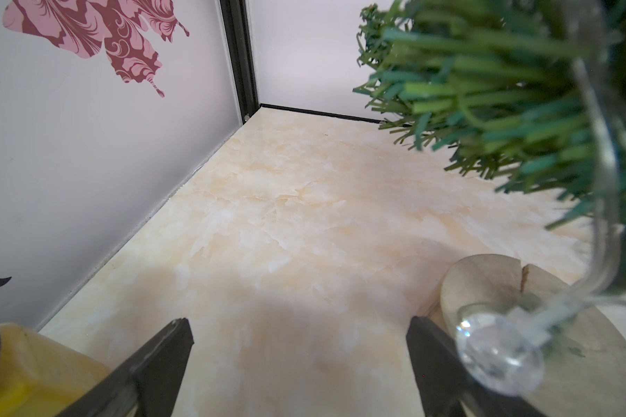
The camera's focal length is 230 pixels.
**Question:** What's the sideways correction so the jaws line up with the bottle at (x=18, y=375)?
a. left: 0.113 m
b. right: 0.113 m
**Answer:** a

